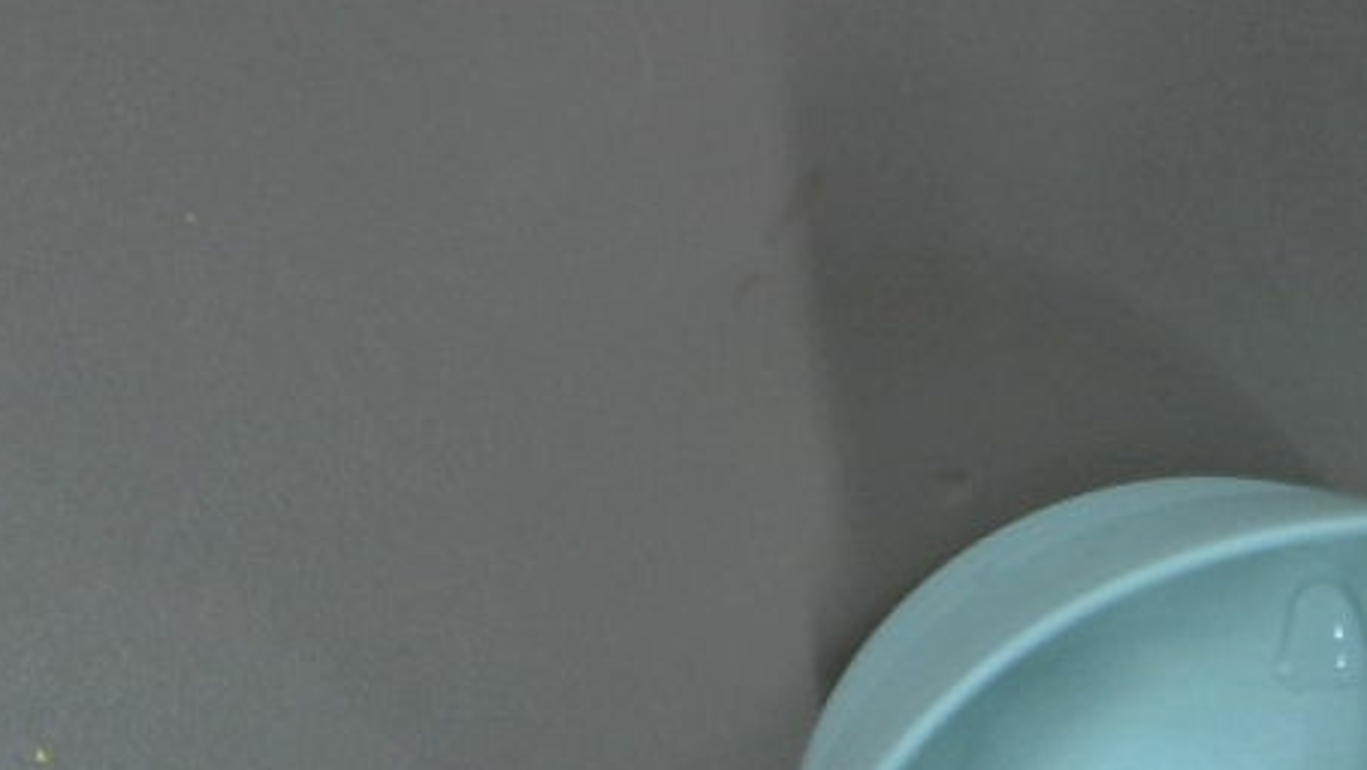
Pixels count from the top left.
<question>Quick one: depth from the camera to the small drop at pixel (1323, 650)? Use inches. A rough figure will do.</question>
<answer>around 7 inches</answer>
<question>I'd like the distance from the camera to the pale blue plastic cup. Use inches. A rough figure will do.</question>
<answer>around 7 inches</answer>
